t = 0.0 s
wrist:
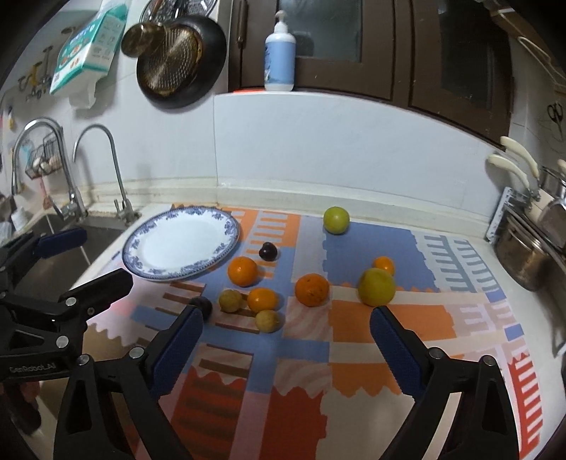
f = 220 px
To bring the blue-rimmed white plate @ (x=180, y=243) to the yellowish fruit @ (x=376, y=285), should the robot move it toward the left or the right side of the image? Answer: right
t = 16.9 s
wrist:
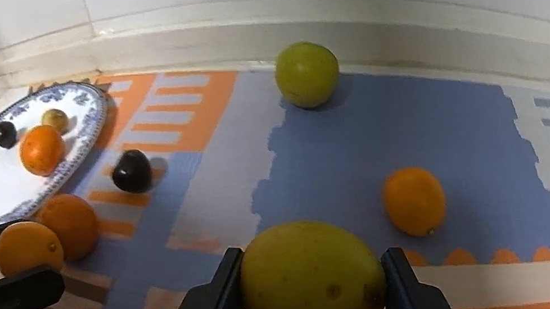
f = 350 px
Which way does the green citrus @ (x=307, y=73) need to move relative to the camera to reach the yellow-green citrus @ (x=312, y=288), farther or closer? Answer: closer
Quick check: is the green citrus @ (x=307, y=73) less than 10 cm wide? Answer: yep
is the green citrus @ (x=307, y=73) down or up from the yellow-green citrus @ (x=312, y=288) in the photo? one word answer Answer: up
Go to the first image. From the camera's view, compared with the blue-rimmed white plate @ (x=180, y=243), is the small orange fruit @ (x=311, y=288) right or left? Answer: right
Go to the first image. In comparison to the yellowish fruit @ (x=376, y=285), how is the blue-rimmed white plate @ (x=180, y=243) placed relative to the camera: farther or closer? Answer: farther
